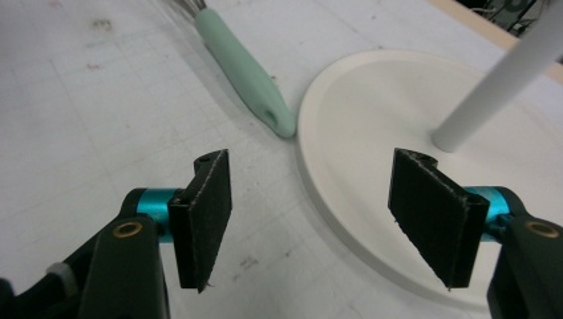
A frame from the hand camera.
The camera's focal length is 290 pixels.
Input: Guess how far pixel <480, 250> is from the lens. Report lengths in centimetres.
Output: 16.1 cm, roughly.
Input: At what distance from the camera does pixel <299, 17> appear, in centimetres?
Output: Depth: 29.1 cm.
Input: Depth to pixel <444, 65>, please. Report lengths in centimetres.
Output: Pixel <444, 65> sits about 25.5 cm away.
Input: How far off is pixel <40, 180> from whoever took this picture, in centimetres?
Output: Pixel <40, 180> sits about 16.3 cm away.
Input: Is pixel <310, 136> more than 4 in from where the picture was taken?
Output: yep
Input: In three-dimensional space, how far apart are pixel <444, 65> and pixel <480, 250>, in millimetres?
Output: I get 167 mm.
